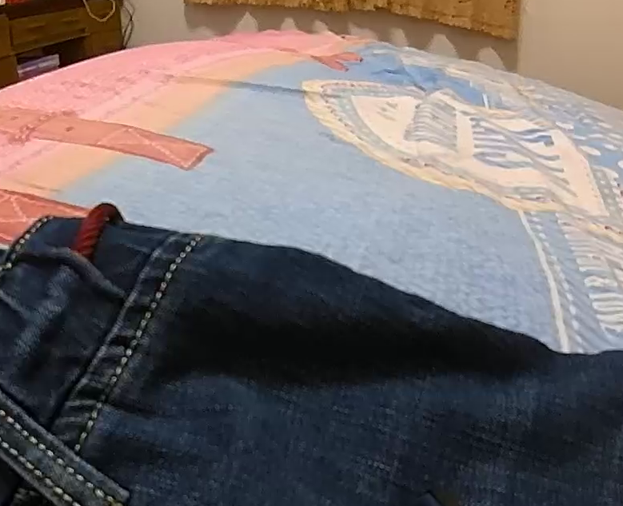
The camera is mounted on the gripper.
In the real scene, the point at [521, 338] and the point at [281, 399] are separated by 8.0 cm, point to point.
The estimated distance from the point at [391, 0] to the point at [160, 184] is 202.1 cm.
Seen from the camera, the point at [63, 52] lies at a depth of 186.2 cm.
Looking at the point at [160, 184] and the point at [521, 338], the one further back is the point at [160, 184].
Of the point at [281, 399] and the point at [325, 43], the camera is closer to the point at [281, 399].
The point at [528, 17] lies at roughly 185.7 cm from the camera.
Straight-line distance, the point at [325, 43] to the point at [528, 17]: 146.0 cm.
